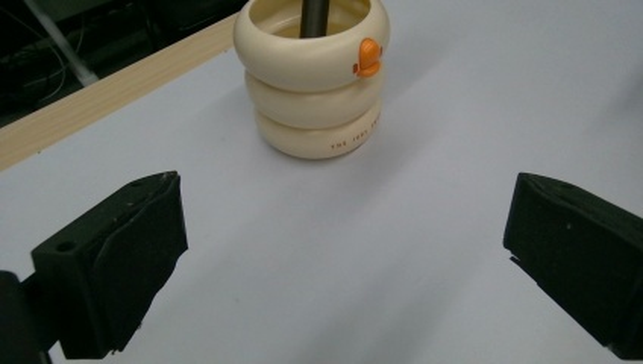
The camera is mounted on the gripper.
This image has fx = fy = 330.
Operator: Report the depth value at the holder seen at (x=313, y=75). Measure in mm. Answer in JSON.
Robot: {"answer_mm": 192}
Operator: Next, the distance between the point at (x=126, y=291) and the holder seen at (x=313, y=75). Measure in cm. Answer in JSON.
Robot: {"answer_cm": 15.5}
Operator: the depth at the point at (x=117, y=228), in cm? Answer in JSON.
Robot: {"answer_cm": 6.7}
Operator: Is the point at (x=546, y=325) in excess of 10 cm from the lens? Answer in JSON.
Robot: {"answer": true}
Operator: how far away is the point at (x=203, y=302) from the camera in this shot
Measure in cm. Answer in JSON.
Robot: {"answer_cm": 19.8}
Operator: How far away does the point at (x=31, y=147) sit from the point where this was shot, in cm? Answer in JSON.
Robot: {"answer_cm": 31.4}
